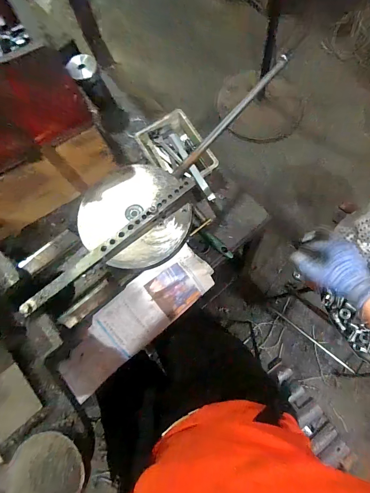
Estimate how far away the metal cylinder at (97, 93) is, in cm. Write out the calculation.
Edges: (73, 55), (123, 131)
Actual span ≈ 21.6 cm
Span in pixels = sqrt((123 - 73)^2 + (131 - 55)^2) = 91 px
Focal length ≈ 290 px
Depth = focal length * actual span / span in pixels = 290 * 21.6 / 91 = 68.8 cm
